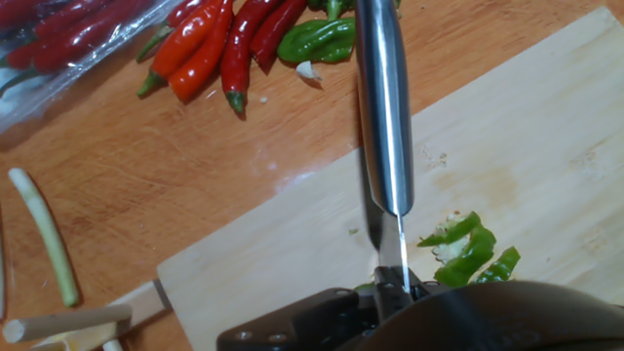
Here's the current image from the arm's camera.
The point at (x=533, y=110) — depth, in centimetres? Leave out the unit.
28.0
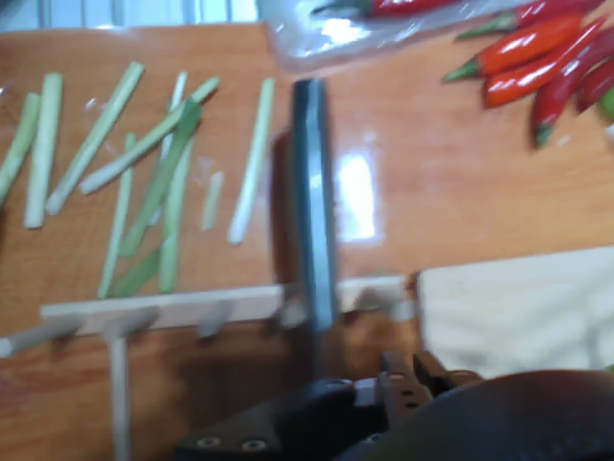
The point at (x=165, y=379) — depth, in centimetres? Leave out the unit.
35.5
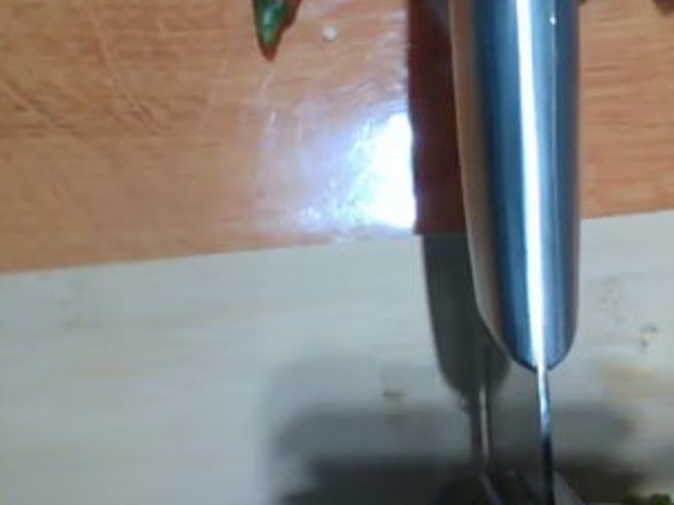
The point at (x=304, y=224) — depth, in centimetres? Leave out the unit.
29.5
